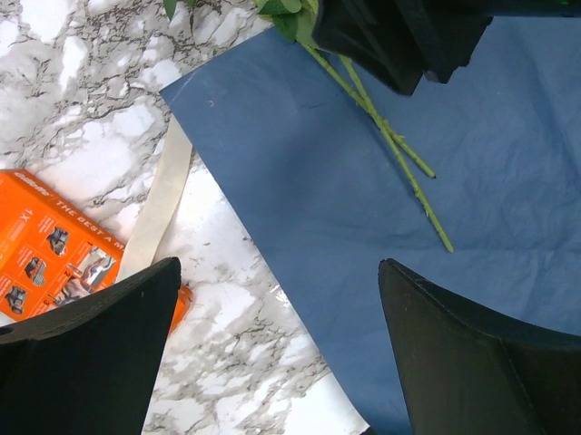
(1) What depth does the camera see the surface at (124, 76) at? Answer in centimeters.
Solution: about 27.7 cm
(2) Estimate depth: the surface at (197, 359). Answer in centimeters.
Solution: about 32.7 cm
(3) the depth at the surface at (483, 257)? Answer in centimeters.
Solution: about 31.4 cm
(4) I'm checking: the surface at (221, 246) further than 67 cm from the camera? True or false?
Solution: false
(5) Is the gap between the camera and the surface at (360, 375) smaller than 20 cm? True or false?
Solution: false
